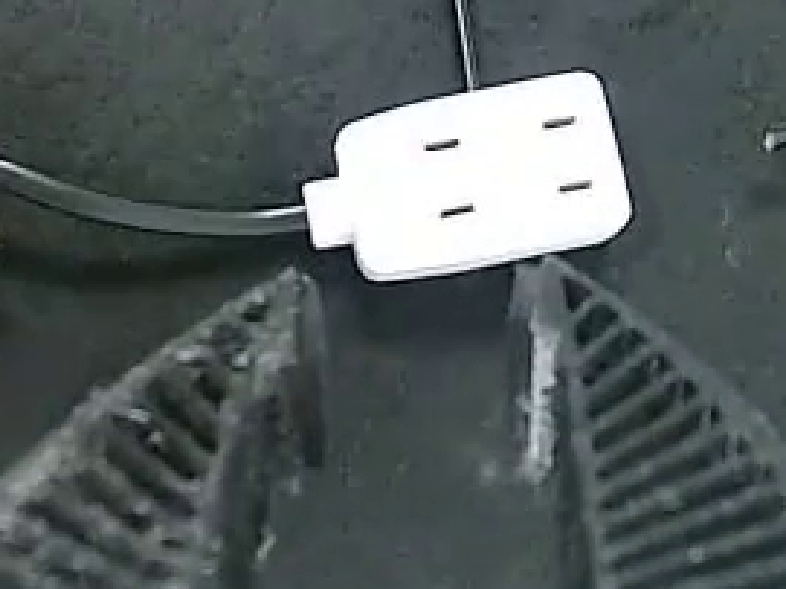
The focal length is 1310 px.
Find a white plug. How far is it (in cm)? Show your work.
Pixel: (503, 175)
Opposite edges: (310, 213), (620, 151)
Size in pixels = sqrt((620 - 310)**2 + (213 - 151)**2) = 316 px
True size ~ 5.7 cm
Depth = focal length * true size / size in pixels = 1310 * 5.7 / 316 = 23.6 cm
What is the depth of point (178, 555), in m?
0.09
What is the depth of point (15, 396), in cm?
23.4
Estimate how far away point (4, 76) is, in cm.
24.7
